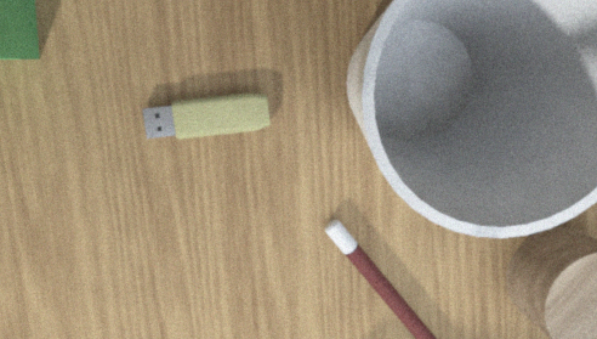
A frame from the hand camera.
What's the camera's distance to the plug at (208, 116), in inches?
Around 9 inches.
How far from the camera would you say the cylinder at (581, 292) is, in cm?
Around 23 centimetres.
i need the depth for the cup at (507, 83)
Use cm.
Around 22 centimetres.
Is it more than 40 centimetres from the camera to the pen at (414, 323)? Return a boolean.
False
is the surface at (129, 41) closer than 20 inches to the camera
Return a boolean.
True
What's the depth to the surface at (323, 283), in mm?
Around 258 millimetres.
